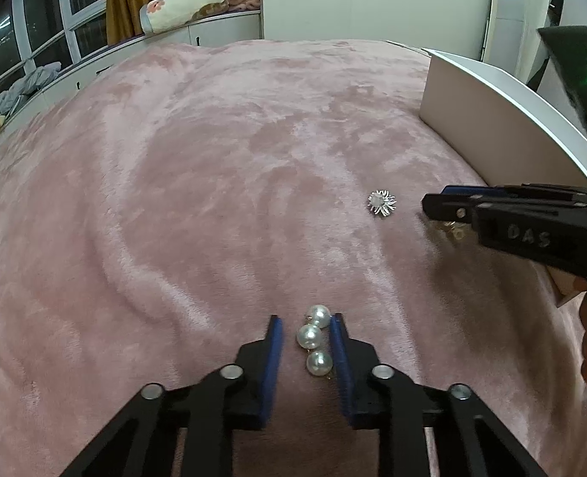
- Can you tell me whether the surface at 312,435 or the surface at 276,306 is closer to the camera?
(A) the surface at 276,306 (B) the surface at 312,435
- (B) the surface at 312,435
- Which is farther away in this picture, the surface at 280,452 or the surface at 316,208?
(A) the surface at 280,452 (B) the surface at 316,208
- (B) the surface at 316,208
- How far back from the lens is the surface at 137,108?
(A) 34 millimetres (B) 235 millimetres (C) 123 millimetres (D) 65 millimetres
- (B) 235 millimetres
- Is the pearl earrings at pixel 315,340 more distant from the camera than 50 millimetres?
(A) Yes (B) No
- (A) Yes
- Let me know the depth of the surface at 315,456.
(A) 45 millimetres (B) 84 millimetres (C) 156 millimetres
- (B) 84 millimetres
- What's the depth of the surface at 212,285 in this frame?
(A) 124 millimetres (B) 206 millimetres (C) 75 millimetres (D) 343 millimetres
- (A) 124 millimetres
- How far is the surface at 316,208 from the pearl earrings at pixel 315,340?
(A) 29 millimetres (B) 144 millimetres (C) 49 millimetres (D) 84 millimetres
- (D) 84 millimetres
